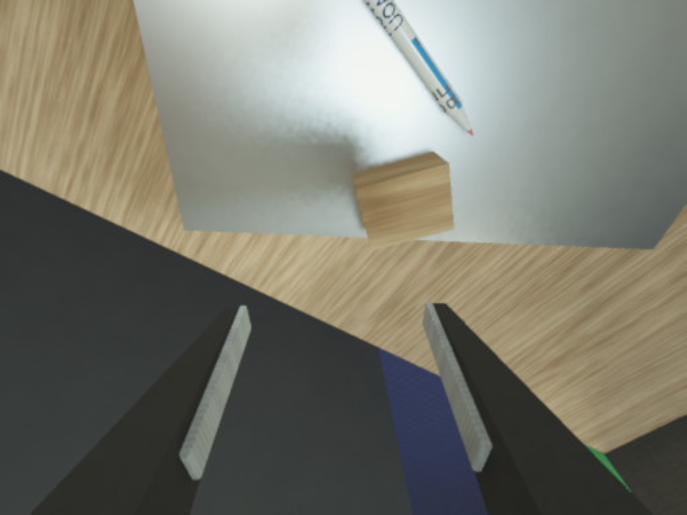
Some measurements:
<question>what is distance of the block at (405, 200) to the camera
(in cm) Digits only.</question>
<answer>15.4</answer>
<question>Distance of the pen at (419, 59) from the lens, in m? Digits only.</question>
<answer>0.135</answer>
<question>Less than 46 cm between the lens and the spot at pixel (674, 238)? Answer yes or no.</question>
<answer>Yes</answer>
